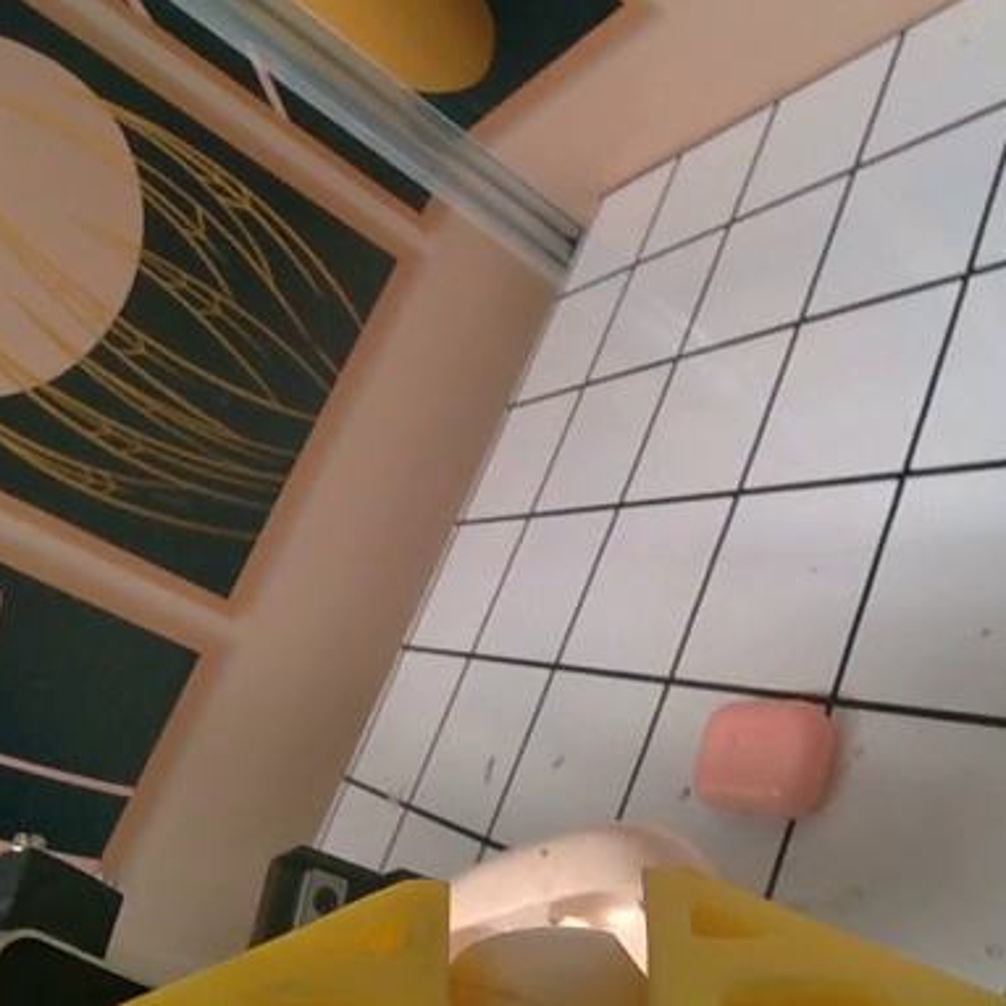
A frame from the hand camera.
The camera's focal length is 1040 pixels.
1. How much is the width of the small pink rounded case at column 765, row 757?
5.5 centimeters
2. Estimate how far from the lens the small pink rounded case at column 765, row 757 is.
38.7 centimeters
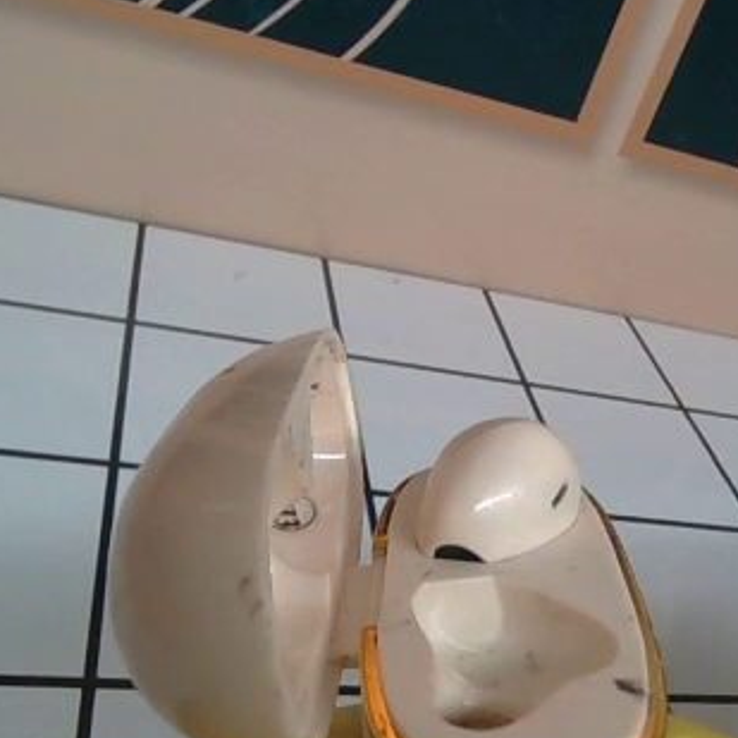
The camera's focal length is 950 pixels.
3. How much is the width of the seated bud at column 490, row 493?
1.5 centimeters
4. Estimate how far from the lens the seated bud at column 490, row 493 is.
8.3 centimeters
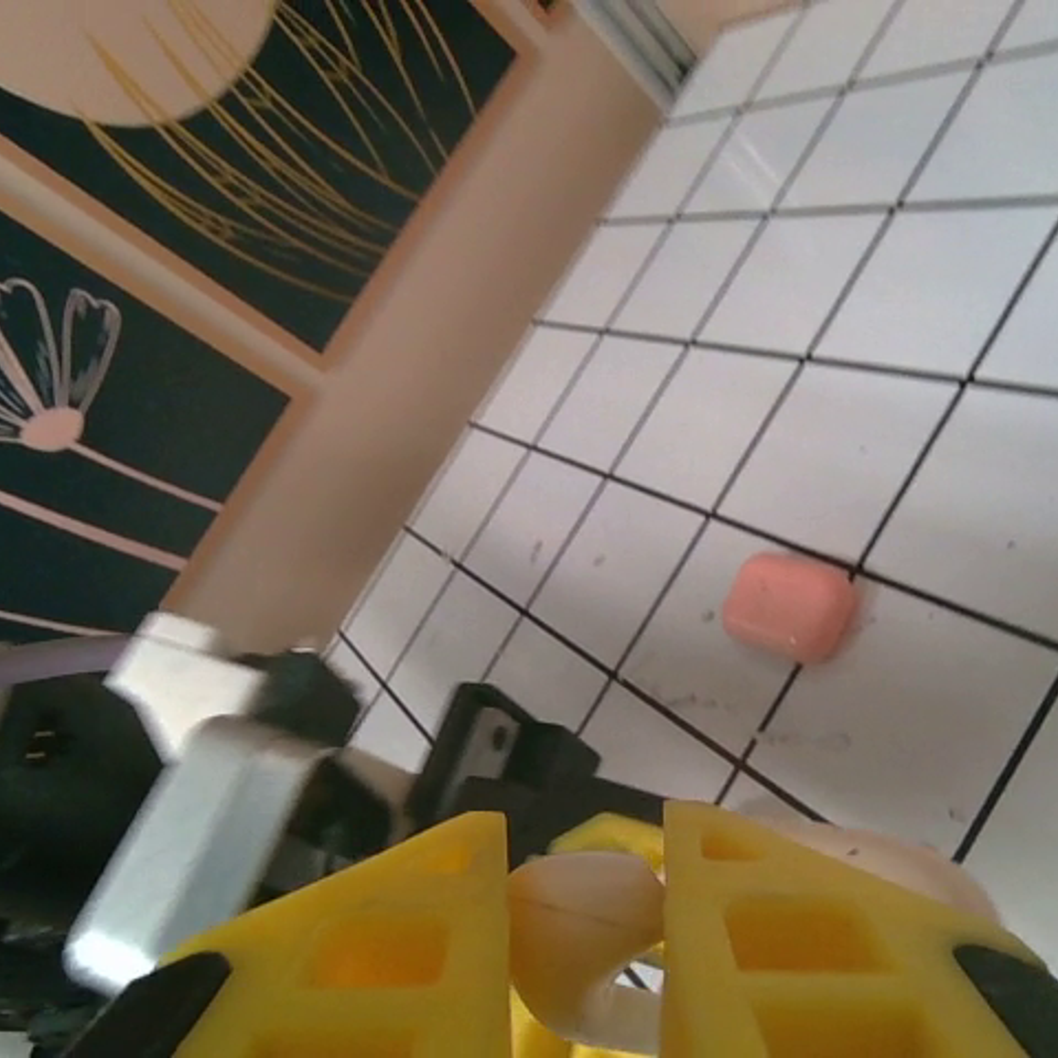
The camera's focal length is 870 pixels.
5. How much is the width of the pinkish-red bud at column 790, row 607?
5.9 centimeters
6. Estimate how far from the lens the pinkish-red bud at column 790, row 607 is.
37.7 centimeters
